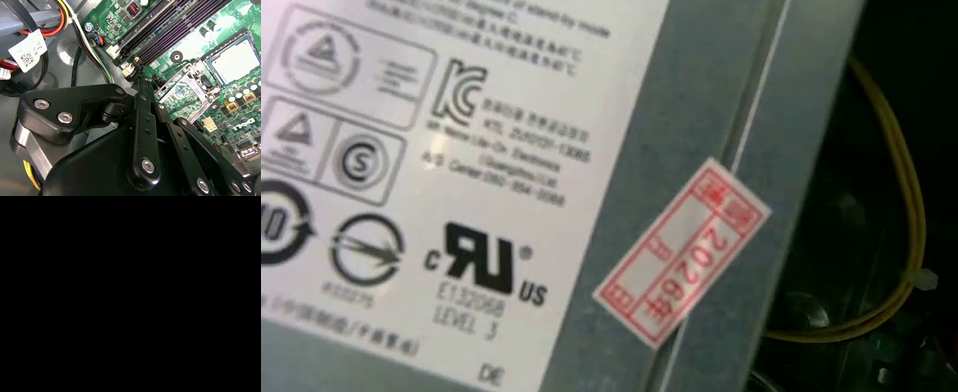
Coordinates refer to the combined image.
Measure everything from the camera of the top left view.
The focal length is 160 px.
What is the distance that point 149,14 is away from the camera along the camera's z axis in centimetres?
12.8

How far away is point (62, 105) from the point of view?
78 millimetres

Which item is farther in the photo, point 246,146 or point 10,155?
point 246,146

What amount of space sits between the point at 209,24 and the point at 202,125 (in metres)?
0.115

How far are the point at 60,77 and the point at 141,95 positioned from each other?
11.2 centimetres

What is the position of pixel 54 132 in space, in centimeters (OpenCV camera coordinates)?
(-3.2, 1.5, 6.8)

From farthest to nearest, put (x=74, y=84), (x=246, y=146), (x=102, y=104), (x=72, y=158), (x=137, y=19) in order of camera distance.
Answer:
(x=246, y=146), (x=74, y=84), (x=137, y=19), (x=102, y=104), (x=72, y=158)

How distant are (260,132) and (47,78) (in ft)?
0.874

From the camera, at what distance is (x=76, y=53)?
165 mm

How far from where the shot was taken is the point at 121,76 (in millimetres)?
178

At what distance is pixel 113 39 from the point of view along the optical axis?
149mm

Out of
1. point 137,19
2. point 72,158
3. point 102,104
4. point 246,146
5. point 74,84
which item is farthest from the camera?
point 246,146

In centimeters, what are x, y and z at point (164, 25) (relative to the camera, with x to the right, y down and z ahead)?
(3.0, -6.2, 13.9)

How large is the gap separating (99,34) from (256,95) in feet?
0.571

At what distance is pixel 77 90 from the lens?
9.4 centimetres

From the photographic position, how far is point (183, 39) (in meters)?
0.146

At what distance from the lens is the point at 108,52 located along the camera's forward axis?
155mm

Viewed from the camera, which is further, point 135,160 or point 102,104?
point 102,104

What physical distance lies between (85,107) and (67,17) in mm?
77

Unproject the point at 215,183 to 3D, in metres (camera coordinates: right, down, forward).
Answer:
(0.044, 0.044, 0.081)

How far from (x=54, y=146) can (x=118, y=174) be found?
30 millimetres

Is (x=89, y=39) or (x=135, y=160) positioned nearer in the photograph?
(x=135, y=160)

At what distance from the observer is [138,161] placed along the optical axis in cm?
6.4
